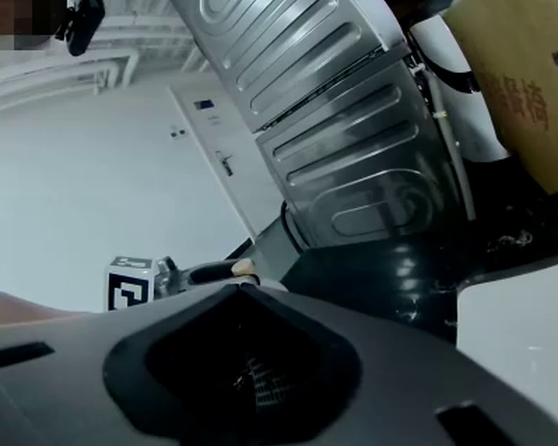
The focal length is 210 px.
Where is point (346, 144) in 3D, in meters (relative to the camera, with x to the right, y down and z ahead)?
(0.187, -0.204, 0.542)

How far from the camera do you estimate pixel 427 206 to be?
52.0 cm

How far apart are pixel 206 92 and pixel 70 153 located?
70.42 inches

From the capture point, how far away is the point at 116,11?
863 mm

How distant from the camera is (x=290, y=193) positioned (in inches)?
28.82

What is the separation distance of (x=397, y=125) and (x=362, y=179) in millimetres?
173

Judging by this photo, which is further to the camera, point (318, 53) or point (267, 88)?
point (267, 88)

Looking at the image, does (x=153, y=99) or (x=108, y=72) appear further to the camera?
(x=153, y=99)

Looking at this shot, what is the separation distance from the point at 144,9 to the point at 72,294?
99.96 inches

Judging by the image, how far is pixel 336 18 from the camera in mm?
360

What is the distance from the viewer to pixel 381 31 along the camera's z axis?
1.162 ft

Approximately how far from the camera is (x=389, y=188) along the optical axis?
1.801 ft

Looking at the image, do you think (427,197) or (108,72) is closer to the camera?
(427,197)

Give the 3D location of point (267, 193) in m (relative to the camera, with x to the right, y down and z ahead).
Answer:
(-0.143, -0.382, 2.770)

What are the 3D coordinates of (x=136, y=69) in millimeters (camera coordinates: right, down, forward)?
(-1548, -1655, 1581)

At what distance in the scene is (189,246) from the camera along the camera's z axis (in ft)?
6.32

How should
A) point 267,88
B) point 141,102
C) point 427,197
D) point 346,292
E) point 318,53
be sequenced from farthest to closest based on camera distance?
point 141,102 > point 267,88 > point 427,197 > point 318,53 > point 346,292

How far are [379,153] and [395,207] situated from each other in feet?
0.52

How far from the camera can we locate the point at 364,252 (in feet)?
1.23

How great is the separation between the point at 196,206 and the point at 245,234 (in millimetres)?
672

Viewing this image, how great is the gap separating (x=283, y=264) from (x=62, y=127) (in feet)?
9.02

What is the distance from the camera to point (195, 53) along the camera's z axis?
185.1cm

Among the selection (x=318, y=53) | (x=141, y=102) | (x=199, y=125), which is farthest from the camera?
(x=199, y=125)
